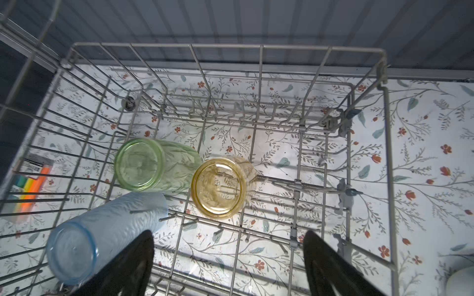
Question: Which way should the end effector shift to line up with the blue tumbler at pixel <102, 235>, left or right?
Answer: Left

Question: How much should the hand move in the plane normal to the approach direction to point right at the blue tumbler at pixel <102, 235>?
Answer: Left 146 mm / down 91 mm

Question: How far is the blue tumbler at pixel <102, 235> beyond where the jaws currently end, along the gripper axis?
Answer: 69 mm

